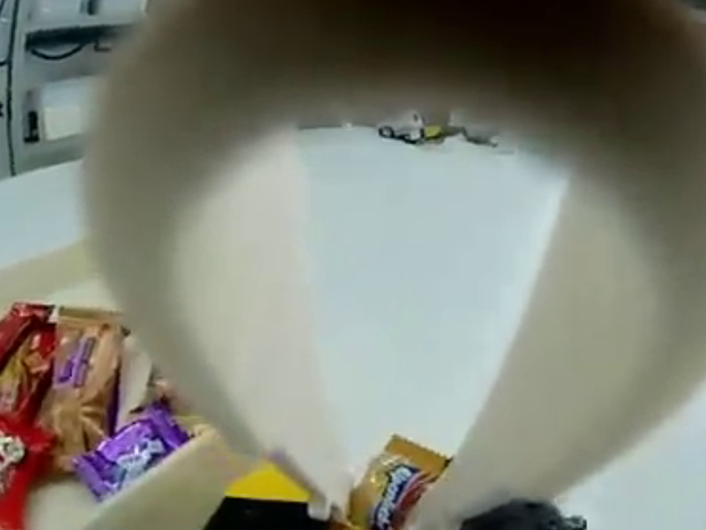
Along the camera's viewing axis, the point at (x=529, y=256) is 352 mm out.
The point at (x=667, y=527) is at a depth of 100 mm.
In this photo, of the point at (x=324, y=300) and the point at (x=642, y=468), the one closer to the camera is the point at (x=642, y=468).
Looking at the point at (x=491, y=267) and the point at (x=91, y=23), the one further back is the point at (x=91, y=23).
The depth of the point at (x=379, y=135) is 1071 mm.
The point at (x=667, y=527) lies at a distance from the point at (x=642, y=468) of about 36 mm.
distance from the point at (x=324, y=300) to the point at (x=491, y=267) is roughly 142 mm
